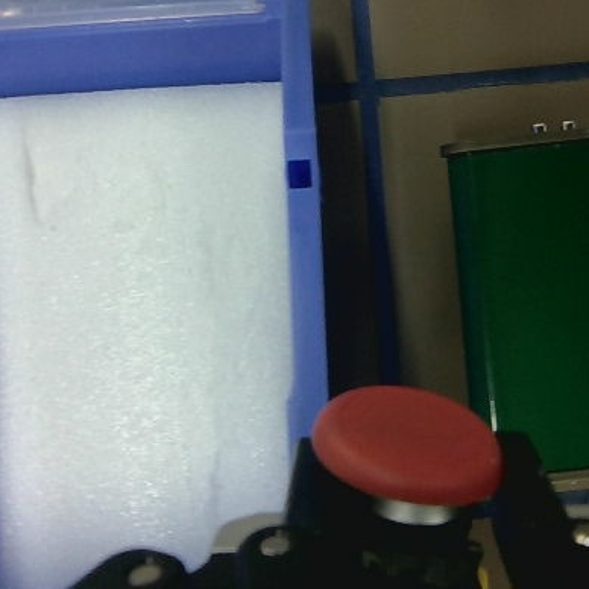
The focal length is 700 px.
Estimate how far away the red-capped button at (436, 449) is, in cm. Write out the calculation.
Real size ≈ 3.9 cm
Endpoints: (315, 429), (502, 460)
Apparent size = √((502 − 315)² + (460 − 429)²) = 190 px
Distance from the camera = focal length × real size ÷ apparent size = 700 × 3.9 ÷ 190 = 14.4 cm
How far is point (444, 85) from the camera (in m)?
0.391
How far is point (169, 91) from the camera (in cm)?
35.9
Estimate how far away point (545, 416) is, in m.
0.321
